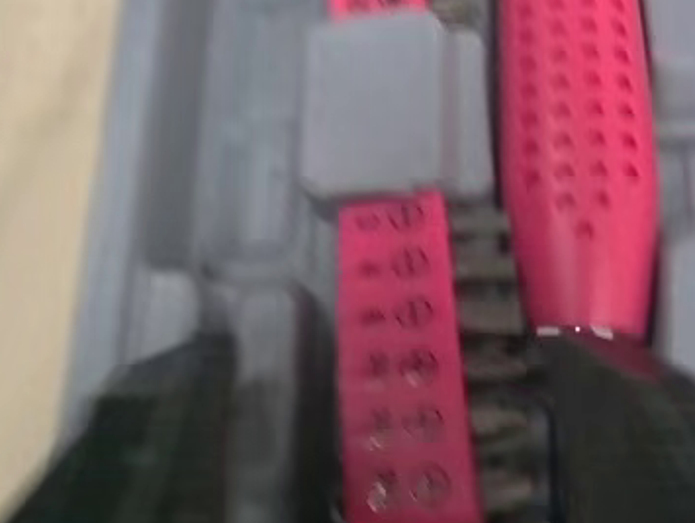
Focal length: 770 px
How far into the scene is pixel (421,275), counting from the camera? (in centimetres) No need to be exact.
11 cm
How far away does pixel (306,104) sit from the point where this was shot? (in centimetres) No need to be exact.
12 cm
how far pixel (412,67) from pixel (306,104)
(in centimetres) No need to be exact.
2 cm
